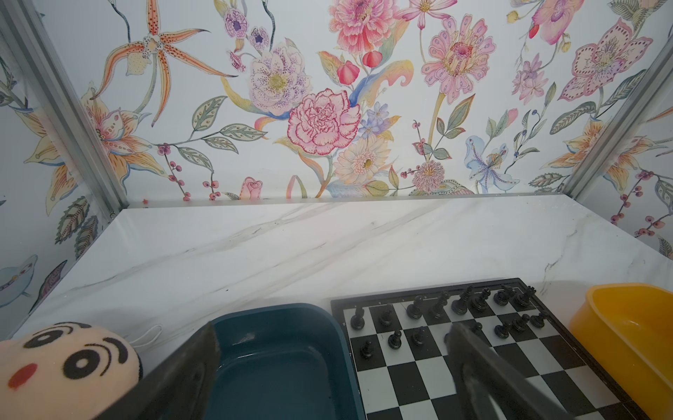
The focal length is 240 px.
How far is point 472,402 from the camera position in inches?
3.18

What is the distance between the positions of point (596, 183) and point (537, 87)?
14.01 inches

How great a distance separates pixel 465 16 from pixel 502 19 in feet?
0.259

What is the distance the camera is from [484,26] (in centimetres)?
46.3

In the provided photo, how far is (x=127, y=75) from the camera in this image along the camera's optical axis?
1.322 ft

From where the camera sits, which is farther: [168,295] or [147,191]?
[147,191]

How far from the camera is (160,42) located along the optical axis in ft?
1.274

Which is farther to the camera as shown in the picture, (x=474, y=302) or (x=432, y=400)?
(x=474, y=302)

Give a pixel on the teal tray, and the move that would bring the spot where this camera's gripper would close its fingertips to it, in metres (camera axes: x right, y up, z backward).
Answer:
(277, 311), offset (-0.062, -0.063, -0.174)

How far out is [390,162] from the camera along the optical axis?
23.13 inches

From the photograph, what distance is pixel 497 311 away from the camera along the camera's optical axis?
338 mm

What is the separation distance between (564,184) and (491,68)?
0.469 m

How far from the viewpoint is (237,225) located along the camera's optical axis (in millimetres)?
469

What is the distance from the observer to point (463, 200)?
60.5 centimetres

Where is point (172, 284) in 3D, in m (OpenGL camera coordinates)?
(-0.241, -0.113, -0.355)

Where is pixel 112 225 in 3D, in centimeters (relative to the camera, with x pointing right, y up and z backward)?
(-41.0, -3.8, -43.9)

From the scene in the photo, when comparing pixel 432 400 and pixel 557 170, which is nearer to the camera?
pixel 432 400

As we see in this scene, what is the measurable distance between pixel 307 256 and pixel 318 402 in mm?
203
